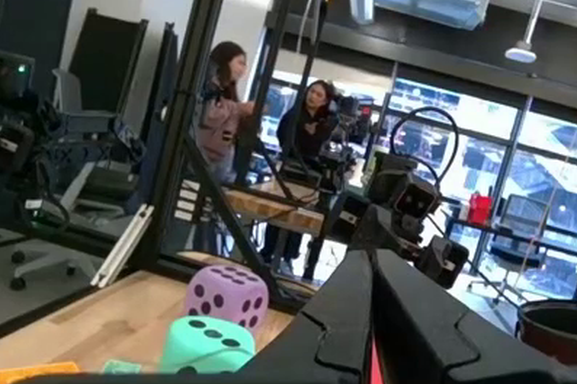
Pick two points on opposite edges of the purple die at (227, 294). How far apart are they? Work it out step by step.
Real span ~ 10.5 cm
Endpoints: (189, 284), (267, 306)
Apparent span = sqrt((267 - 189)**2 + (306 - 284)**2) = 81 px
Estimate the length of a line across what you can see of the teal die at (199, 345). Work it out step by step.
Real span ~ 7.7 cm
Endpoints: (164, 345), (253, 345)
Apparent span = 253 - 164 = 89 px
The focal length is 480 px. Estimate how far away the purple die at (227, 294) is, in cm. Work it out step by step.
Depth = focal length * real span / apparent span = 480 * 10.5 / 81 = 62.2 cm
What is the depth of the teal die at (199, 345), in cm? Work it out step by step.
Depth = focal length * real span / apparent span = 480 * 7.7 / 89 = 41.5 cm
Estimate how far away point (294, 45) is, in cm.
399.9
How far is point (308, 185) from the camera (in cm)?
216.9
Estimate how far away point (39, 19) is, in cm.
306.6
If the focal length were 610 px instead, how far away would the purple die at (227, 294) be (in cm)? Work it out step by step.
Depth = focal length * real span / apparent span = 610 * 10.5 / 81 = 79.1 cm
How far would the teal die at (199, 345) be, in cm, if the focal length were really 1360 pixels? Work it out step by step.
Depth = focal length * real span / apparent span = 1360 * 7.7 / 89 = 117.7 cm
